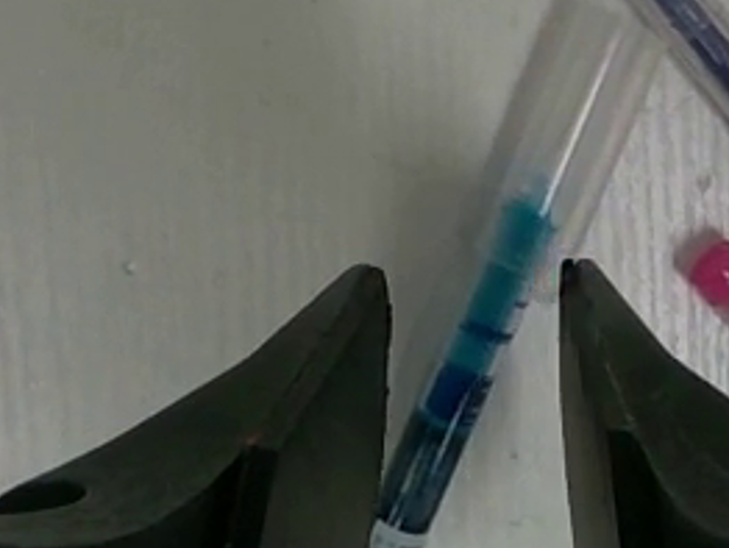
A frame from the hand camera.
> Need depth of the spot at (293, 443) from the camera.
91 millimetres or so.
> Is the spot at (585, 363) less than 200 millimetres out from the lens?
yes
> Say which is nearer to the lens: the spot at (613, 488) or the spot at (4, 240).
The spot at (613, 488), I think.
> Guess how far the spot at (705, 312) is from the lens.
It's about 168 millimetres away.
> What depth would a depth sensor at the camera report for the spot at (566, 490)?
I'd estimate 175 millimetres.
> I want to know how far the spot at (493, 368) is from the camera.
Estimated at 170 millimetres.
